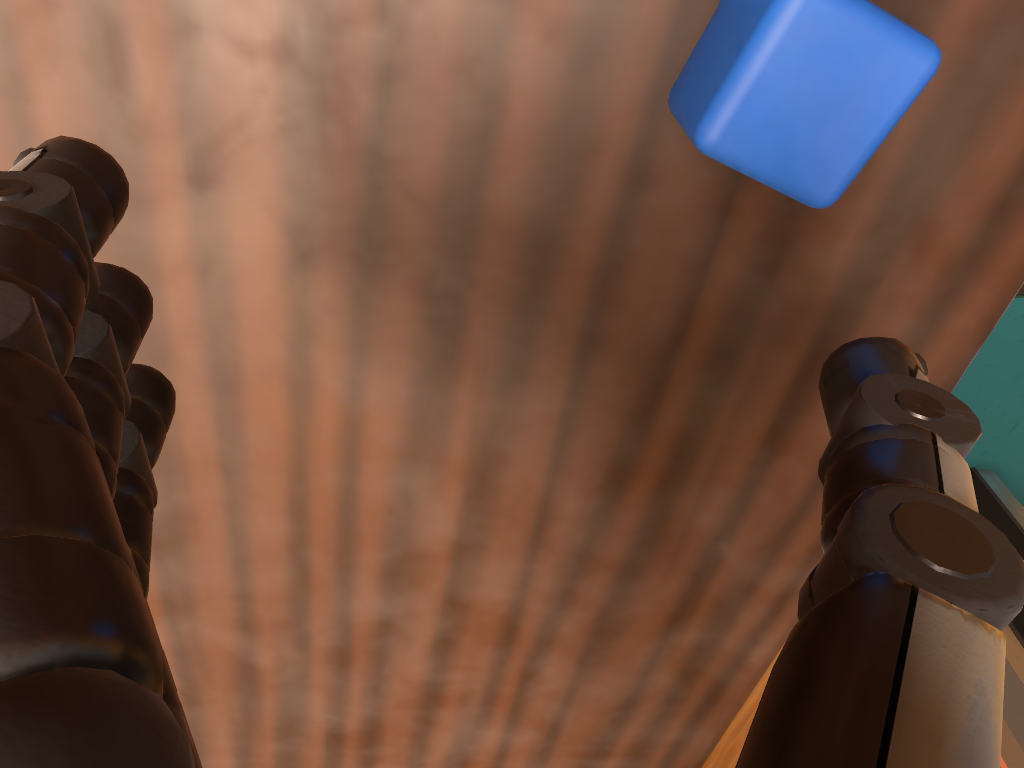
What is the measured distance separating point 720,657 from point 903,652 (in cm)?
29.6

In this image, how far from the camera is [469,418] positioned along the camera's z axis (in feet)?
0.81

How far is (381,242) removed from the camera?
0.677 ft

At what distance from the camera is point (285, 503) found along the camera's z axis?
10.78 inches

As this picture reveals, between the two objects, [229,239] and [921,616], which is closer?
[921,616]

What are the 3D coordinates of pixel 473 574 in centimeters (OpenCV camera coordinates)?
(-1.7, 8.4, 30.1)

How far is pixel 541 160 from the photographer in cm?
19.2

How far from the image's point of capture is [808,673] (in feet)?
0.24

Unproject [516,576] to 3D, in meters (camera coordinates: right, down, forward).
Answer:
(0.002, 0.086, 0.302)

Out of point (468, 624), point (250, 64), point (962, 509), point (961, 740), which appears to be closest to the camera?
point (961, 740)

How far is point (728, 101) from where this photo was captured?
0.14 metres

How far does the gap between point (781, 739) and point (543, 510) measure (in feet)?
0.69

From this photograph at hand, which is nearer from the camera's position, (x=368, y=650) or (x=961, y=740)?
(x=961, y=740)

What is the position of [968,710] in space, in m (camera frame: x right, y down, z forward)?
(0.047, 0.033, 0.069)

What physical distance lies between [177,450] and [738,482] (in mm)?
216

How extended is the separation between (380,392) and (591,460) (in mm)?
84

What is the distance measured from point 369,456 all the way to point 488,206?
0.11 m

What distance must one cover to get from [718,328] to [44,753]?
0.701 ft

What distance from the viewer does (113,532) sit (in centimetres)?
5.6

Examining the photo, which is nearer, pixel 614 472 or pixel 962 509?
pixel 962 509

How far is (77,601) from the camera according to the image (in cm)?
4.6

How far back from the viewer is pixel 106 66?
177 millimetres

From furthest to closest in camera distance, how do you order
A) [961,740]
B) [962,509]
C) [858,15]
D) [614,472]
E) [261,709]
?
[261,709] → [614,472] → [858,15] → [962,509] → [961,740]
